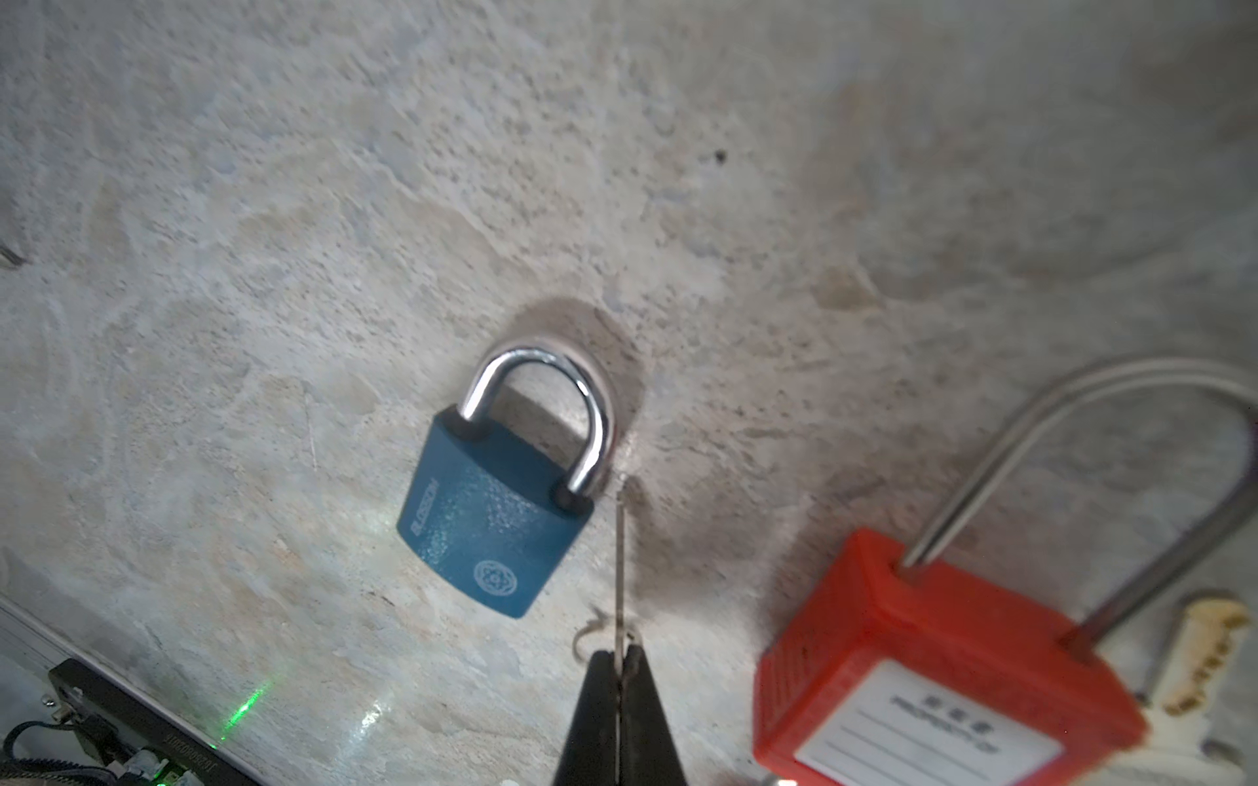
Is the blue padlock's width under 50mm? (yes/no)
Yes.
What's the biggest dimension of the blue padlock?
59mm.
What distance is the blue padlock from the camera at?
89mm.
